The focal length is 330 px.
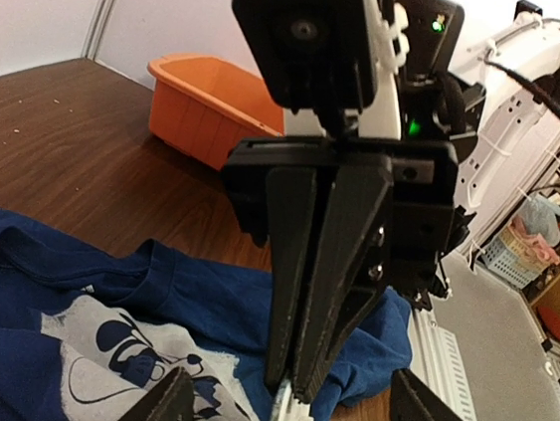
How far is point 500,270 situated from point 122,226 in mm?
892

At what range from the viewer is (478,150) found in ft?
1.272

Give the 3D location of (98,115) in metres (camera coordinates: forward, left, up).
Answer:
(0.442, 0.273, 0.142)

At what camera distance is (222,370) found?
23.2 centimetres

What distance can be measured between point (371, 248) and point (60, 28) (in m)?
0.710

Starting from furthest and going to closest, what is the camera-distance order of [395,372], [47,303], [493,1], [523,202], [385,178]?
[523,202]
[493,1]
[47,303]
[385,178]
[395,372]

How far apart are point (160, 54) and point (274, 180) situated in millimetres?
664

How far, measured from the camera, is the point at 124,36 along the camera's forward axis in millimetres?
630

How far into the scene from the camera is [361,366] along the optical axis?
0.852ft

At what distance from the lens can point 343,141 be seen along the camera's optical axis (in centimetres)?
13.3

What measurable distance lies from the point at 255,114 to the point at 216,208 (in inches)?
11.89

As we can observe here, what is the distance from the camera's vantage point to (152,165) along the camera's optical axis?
41.5 cm

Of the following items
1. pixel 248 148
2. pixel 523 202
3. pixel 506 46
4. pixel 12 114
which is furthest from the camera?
pixel 523 202

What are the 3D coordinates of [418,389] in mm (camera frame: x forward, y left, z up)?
(74, -36, -47)

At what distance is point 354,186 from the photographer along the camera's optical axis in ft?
0.371

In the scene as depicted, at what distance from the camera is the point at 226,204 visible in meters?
0.430

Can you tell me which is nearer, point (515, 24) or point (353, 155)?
point (353, 155)

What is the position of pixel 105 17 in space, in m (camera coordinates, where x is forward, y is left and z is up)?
(0.598, 0.391, 0.431)

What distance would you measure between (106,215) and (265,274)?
172 mm

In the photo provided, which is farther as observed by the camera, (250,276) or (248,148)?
(250,276)

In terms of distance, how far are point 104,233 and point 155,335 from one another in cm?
13.0

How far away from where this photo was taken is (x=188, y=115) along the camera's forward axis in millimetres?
422

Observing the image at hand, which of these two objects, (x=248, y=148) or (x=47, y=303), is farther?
(x=47, y=303)
